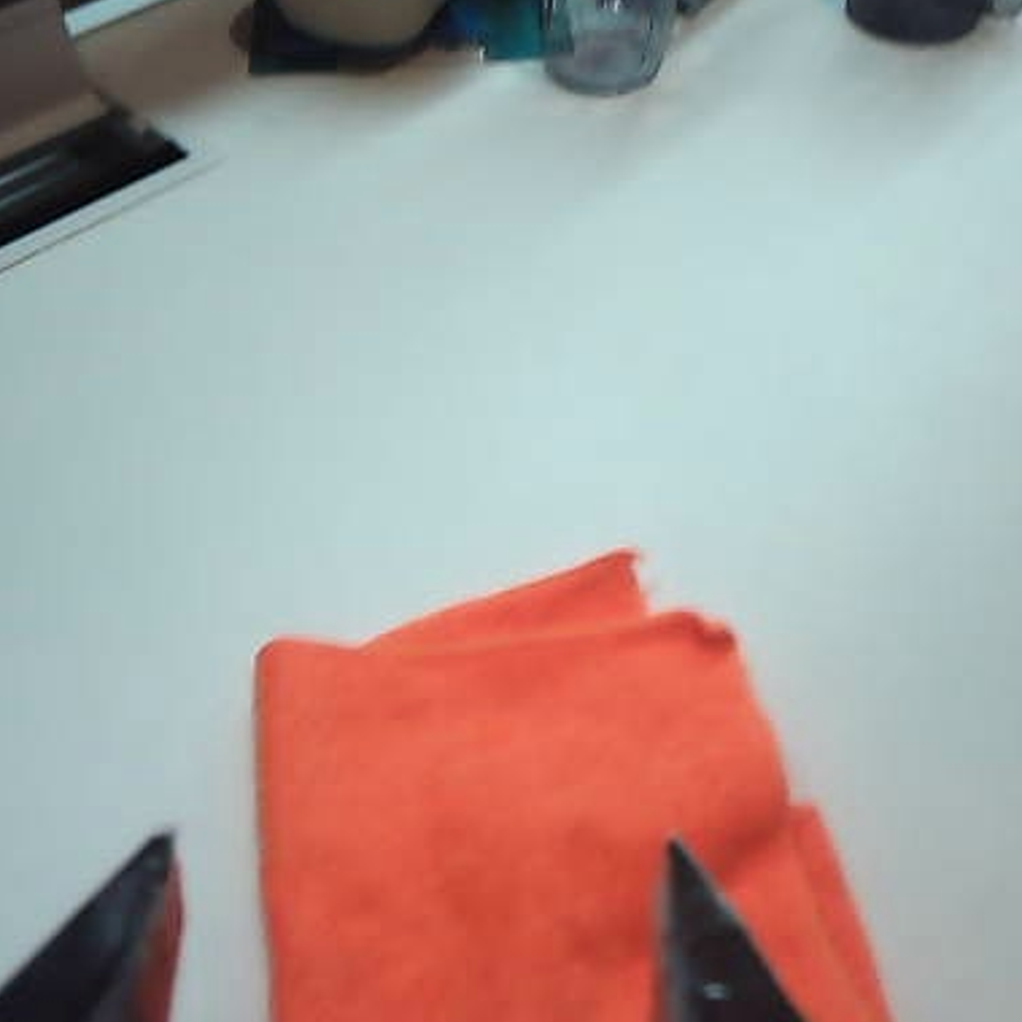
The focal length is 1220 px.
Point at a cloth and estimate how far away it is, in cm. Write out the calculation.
Position in the image: (511, 802)
Edge pixels: (257, 796), (794, 796)
Size in pixels = 794 − 257 = 537 px
True size ≈ 15.5 cm
Depth = focal length × true size ÷ size in pixels = 1220 × 15.5 ÷ 537 = 35.2 cm
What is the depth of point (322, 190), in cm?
57.9
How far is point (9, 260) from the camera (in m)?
0.548
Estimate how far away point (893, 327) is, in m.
0.508
